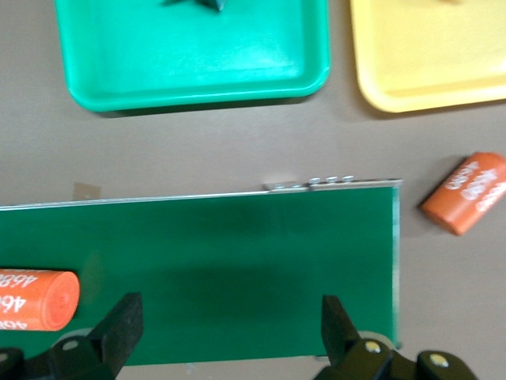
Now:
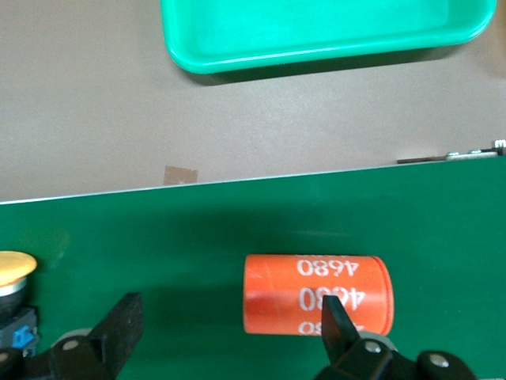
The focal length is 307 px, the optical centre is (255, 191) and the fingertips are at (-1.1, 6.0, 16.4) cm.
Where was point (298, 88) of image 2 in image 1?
[183, 122]
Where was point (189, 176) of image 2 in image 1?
[94, 191]
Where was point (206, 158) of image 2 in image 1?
[108, 177]
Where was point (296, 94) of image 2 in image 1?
[181, 127]
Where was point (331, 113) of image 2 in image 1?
[210, 144]
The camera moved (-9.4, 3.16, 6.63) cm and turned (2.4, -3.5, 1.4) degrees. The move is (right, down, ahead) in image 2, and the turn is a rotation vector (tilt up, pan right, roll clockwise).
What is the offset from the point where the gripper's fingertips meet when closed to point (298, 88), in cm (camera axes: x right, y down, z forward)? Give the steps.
Match in image 1: (183, 122)
Lens distortion: small
With the camera's turn undone = (183, 122) rotated by (-2.4, 3.5, -1.4) degrees = (202, 138)
Parallax in x = 202 - 298 = -96 px
Pixels from centre = 202 - 255 = -53 px
Depth = (focal length * move right - pixels from centre * move ahead) / parallax = (307 * (-9.4) - (-53) * 6.63) / (-96) = (-2885.8 - (-351.39)) / (-96) = -2534.41 / (-96) = 26.4 cm
Right of the camera = (x - centre x) * depth / focal length = (298 - 255) * 26.4 / 307 = 3.7 cm
Down from the camera = (y - centre y) * depth / focal length = (88 - 191) * 26.4 / 307 = -8.9 cm
Offset = (right, down, depth) - fingertips = (3.7, -8.9, 26.4) - (-1.1, 6.0, 16.4) = (4.8, -14.9, 10.0) cm
Is that point where the fingertips would close? no
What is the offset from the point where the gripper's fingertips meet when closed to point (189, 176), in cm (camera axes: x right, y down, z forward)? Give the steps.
Match in image 1: (94, 191)
Lens distortion: small
With the camera's turn undone = (94, 191) rotated by (-2.4, 3.5, -1.4) degrees = (117, 207)
Parallax in x = 117 - 189 = -72 px
Pixels from centre = 117 - 255 = -138 px
Depth = (focal length * move right - pixels from centre * move ahead) / parallax = (307 * (-9.4) - (-138) * 6.63) / (-72) = (-2885.8 - (-914.94)) / (-72) = -1970.86 / (-72) = 27.4 cm
Right of the camera = (x - centre x) * depth / focal length = (189 - 255) * 27.4 / 307 = -5.9 cm
Down from the camera = (y - centre y) * depth / focal length = (176 - 191) * 27.4 / 307 = -1.3 cm
Offset = (right, down, depth) - fingertips = (-5.9, -1.3, 27.4) - (-1.1, 6.0, 16.4) = (-4.8, -7.3, 11.0) cm
Is that point where the fingertips would close? no
